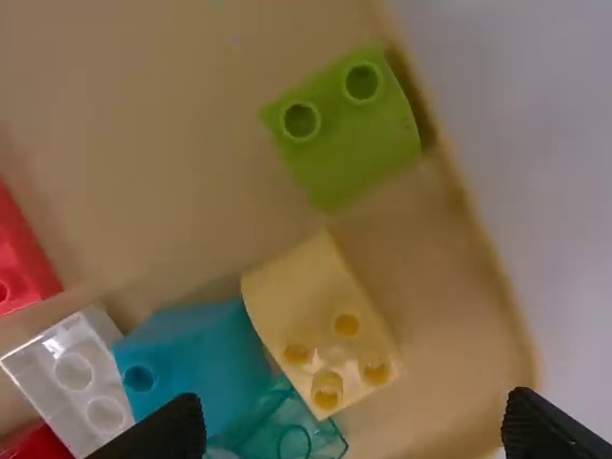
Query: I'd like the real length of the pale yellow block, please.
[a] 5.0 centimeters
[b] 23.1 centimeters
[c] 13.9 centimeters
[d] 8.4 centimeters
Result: [a] 5.0 centimeters
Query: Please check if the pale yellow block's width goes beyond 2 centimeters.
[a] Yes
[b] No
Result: [a] Yes
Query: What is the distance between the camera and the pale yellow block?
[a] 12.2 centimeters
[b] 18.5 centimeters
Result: [a] 12.2 centimeters
